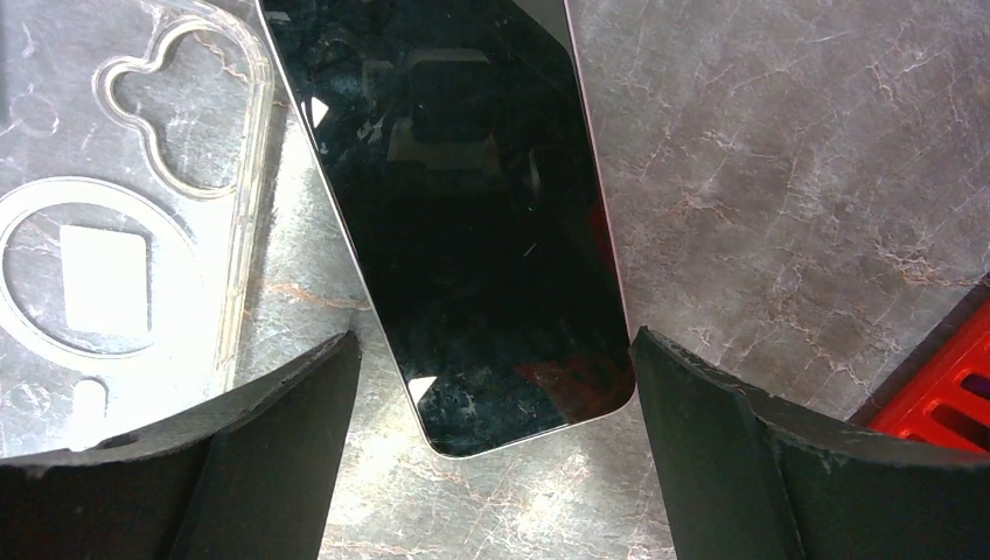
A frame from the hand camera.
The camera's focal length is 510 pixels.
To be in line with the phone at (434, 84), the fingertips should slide 1.6 cm to the left.
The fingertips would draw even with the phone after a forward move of 4.1 cm.
